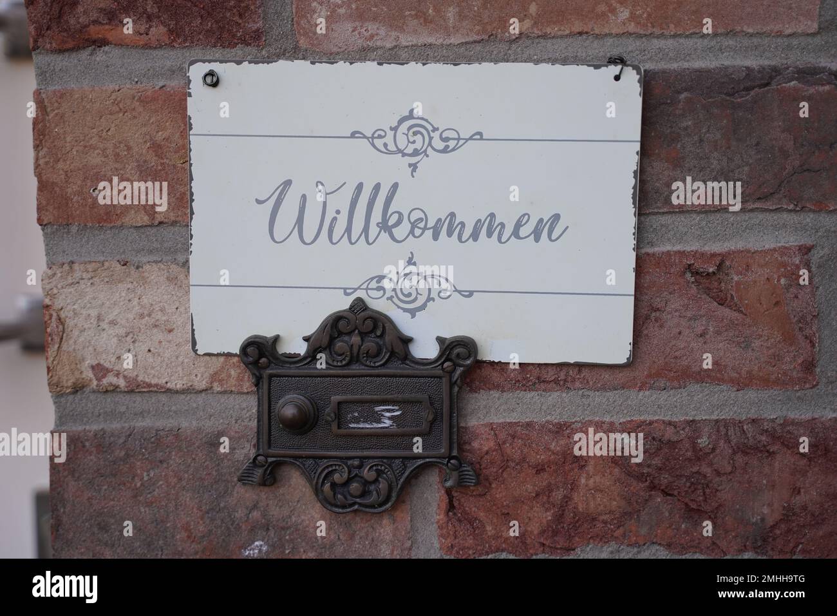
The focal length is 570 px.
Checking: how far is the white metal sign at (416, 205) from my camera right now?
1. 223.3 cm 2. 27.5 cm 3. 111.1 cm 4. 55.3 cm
2
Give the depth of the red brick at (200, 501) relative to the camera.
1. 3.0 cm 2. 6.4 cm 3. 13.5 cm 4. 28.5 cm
4
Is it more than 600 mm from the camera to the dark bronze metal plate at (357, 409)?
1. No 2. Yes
1
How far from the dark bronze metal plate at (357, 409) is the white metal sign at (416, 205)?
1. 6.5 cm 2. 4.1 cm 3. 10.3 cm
3
